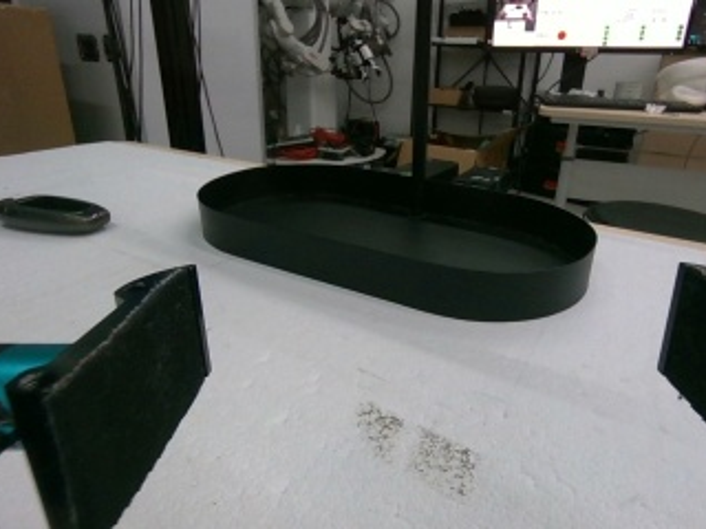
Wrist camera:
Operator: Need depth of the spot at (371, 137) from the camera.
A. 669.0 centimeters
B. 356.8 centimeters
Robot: B.
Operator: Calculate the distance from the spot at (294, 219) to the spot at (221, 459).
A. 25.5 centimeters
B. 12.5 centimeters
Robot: A.
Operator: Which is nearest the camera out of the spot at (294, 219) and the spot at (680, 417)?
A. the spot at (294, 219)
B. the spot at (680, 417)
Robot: B.
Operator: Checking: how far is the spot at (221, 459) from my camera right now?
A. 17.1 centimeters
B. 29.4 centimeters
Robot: A.
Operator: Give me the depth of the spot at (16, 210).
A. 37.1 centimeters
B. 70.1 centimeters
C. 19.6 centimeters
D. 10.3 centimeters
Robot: A.
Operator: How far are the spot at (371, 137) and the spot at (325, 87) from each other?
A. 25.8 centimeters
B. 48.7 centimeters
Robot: B.
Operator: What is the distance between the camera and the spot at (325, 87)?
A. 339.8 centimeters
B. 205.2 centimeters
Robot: A.
